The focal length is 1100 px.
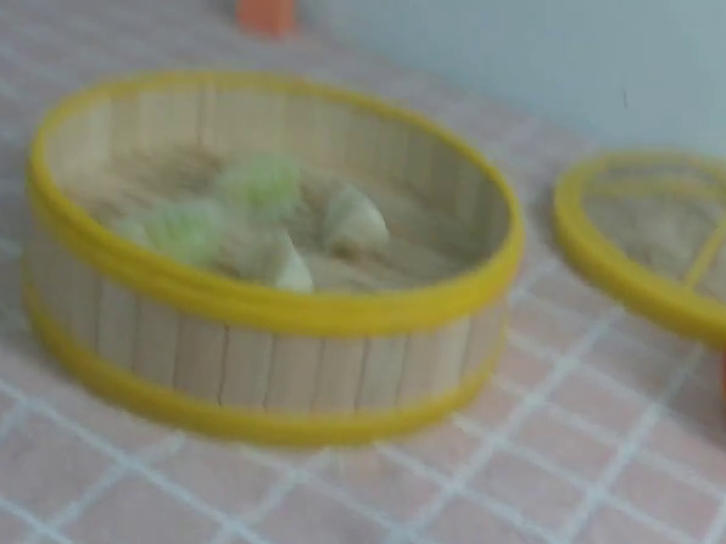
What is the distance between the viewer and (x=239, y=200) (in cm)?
53.0

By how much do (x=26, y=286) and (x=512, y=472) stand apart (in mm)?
223

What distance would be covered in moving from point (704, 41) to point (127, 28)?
1.346 ft

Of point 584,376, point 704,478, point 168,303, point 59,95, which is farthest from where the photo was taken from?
point 59,95

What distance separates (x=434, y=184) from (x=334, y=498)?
0.694 ft

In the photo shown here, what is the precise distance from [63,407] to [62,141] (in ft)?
0.410

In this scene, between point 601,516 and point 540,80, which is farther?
point 540,80

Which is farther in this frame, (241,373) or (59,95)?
(59,95)

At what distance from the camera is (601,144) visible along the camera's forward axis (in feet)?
2.583

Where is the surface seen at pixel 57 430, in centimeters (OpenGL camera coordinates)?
(-11.5, -6.0, -43.6)

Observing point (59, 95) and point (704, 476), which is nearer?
point (704, 476)

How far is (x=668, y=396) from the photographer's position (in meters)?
0.527

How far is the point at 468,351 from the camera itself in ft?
1.541

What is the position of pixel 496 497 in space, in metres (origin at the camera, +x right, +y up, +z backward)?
(0.054, -0.091, -0.443)

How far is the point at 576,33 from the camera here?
770 millimetres

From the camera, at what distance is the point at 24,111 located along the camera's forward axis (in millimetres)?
674

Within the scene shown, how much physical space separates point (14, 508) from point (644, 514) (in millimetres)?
242

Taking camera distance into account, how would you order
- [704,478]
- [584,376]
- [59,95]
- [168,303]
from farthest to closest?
[59,95] → [584,376] → [704,478] → [168,303]

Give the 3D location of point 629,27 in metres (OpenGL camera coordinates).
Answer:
(0.182, 0.169, -0.746)

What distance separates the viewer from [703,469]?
482 millimetres

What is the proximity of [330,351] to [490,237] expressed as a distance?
139 mm

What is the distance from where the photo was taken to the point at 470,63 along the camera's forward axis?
32.51 inches

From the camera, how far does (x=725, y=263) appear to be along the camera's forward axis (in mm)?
614
